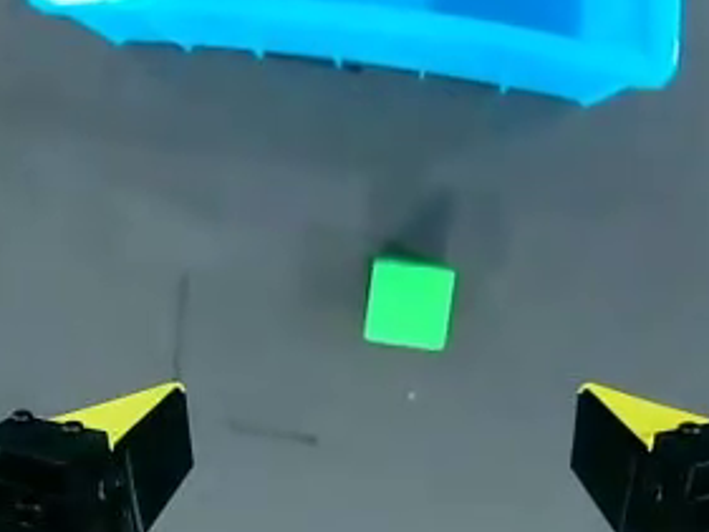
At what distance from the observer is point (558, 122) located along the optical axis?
209 mm

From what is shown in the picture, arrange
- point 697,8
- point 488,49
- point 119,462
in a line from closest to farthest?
1. point 119,462
2. point 488,49
3. point 697,8

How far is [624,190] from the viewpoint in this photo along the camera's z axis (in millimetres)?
210

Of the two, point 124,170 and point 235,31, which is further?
point 124,170

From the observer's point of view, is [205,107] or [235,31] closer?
[235,31]

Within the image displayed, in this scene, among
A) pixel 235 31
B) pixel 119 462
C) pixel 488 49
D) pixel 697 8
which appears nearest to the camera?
pixel 119 462

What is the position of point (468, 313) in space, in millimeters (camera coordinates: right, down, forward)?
(47, 20, 219)

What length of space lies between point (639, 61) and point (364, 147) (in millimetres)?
114

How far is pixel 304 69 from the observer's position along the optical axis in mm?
213

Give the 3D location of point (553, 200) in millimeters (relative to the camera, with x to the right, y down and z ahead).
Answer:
(83, -27, 213)

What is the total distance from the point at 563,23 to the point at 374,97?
0.294 ft

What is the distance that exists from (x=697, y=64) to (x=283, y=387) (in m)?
0.242

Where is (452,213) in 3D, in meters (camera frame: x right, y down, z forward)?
(0.040, -0.022, 0.216)

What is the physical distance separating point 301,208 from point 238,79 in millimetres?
62

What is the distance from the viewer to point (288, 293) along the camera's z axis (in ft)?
0.731

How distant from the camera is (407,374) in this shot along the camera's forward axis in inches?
8.79

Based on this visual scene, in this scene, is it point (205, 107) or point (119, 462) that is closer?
point (119, 462)

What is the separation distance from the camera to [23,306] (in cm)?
22.9

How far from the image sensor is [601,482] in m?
0.094

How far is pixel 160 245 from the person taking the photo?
0.224 m

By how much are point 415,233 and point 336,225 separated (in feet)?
0.105

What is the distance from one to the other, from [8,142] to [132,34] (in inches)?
3.65

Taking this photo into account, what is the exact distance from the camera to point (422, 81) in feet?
0.692
